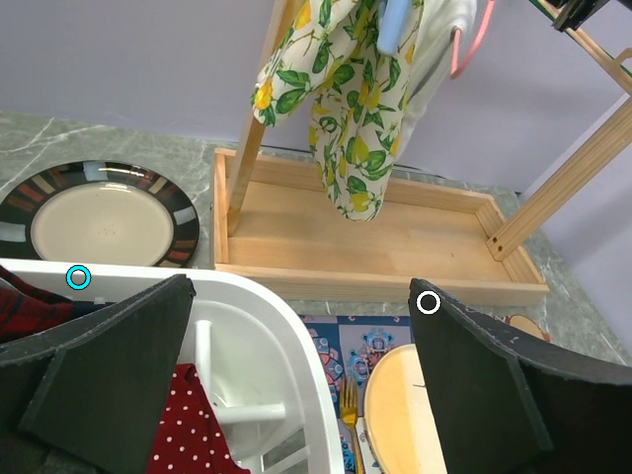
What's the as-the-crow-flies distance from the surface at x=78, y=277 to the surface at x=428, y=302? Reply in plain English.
The distance is about 263 millimeters.
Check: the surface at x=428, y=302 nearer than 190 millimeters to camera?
yes
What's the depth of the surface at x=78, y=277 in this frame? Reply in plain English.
Around 281 millimeters.
